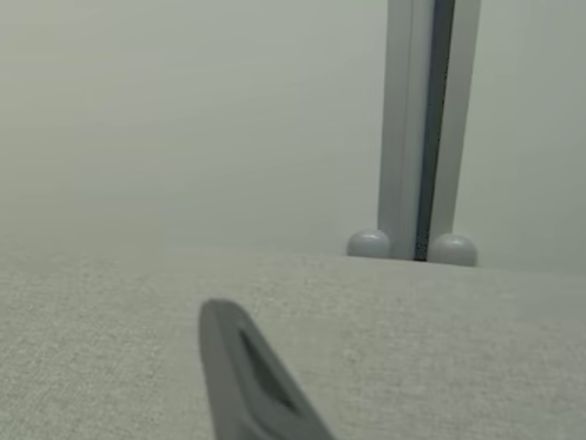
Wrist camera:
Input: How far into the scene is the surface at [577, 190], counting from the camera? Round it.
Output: The depth is 64 cm.
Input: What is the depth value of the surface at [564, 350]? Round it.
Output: Looks like 32 cm.
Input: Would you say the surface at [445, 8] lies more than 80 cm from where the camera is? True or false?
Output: false
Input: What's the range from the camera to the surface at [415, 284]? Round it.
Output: The camera is 38 cm from the surface at [415, 284].
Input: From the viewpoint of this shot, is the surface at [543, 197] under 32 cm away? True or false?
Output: false
